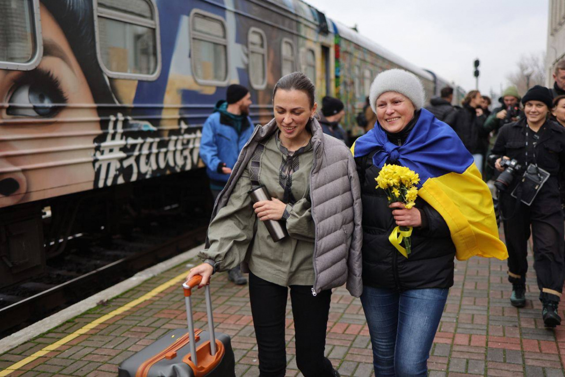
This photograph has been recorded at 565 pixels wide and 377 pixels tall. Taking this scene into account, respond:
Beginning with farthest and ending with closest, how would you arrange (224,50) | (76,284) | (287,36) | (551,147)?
(287,36), (224,50), (76,284), (551,147)

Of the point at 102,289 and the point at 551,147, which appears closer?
the point at 551,147

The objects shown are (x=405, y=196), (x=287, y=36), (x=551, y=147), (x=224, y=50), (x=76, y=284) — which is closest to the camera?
(x=405, y=196)

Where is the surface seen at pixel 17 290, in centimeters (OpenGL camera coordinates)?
(-258, -99, -529)

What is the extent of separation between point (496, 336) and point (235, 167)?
8.39 feet

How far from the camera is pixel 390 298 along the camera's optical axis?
8.28 ft

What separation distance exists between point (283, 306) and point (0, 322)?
9.96 ft

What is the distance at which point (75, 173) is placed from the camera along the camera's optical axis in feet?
16.8

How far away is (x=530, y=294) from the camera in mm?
4832

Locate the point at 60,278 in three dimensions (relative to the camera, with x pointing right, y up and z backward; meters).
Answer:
(-2.31, -0.94, -5.64)

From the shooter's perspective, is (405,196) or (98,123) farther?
(98,123)

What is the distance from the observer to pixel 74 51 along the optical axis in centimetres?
505

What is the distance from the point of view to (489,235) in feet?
7.80

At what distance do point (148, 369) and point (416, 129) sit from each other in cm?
149

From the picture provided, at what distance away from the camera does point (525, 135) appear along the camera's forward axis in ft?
14.1

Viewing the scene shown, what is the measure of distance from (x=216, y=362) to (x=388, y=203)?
3.29 ft

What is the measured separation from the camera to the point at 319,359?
104 inches

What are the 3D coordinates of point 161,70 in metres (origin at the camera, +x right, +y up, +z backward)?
(-1.41, 1.38, -6.32)

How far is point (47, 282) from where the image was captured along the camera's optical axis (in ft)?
18.2

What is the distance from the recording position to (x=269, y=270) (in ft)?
8.32

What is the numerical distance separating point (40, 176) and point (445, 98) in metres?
6.09

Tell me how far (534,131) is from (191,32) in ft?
14.2

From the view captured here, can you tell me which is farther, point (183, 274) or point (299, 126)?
point (183, 274)
